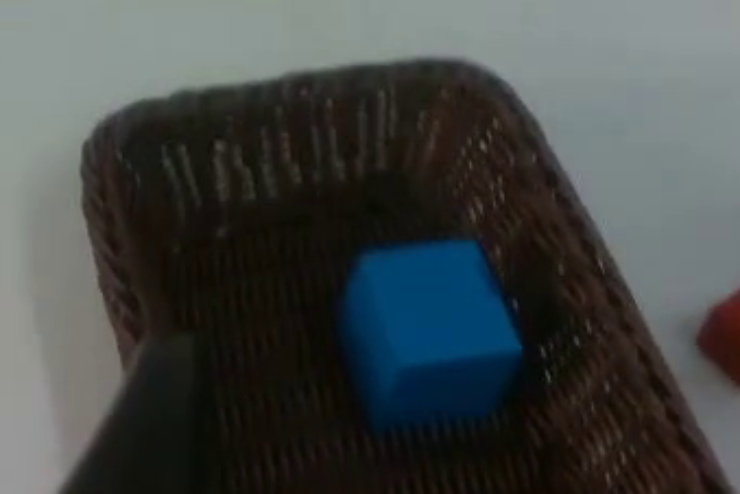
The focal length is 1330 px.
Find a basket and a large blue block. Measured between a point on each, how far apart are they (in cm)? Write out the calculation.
Basket: at (129, 206), depth ≈ 55.5 cm
Large blue block: at (428, 328), depth ≈ 49.9 cm
Difference across the image ≈ 12.0 cm
Depth difference = 55.5 − 49.9 = 5.6 cm
Distance = √(difference across the image² + depth difference²) = √(12.0² + 5.6²) = 13.2 cm
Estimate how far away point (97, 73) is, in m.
0.68
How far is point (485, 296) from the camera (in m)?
0.51
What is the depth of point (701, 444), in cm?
46.4
